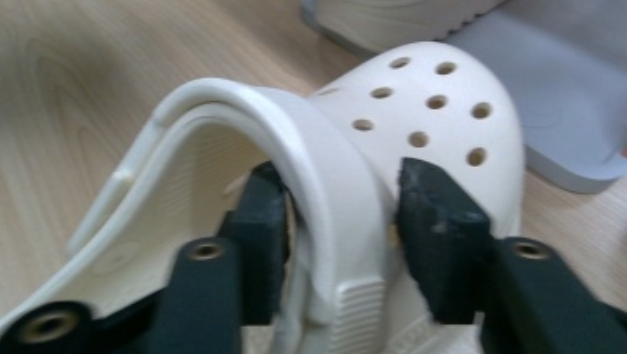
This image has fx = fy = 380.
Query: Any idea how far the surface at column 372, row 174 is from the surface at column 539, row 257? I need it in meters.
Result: 0.040 meters.
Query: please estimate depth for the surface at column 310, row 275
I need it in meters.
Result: 0.080 meters.
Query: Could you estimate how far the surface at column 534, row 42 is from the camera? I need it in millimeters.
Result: 250 millimeters.
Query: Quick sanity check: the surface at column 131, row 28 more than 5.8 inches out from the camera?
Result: Yep.
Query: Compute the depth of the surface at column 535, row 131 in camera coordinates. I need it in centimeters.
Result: 20.4 centimeters.
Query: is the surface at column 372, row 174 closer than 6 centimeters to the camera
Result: Nope.
